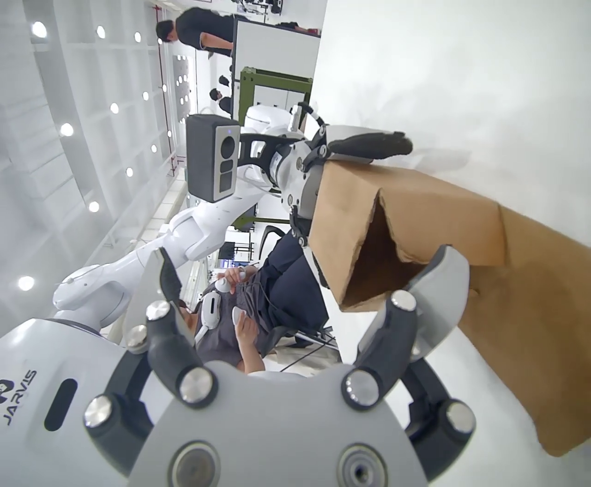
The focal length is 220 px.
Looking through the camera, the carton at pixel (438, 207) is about 0.11m away.
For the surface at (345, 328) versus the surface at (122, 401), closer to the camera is the surface at (122, 401).
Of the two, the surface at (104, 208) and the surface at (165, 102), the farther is the surface at (165, 102).
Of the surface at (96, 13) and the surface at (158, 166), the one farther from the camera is the surface at (158, 166).
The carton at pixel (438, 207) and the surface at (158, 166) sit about 7.36m from each other.
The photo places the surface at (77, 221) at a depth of 4.00m.
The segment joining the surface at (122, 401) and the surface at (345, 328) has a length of 0.29m.
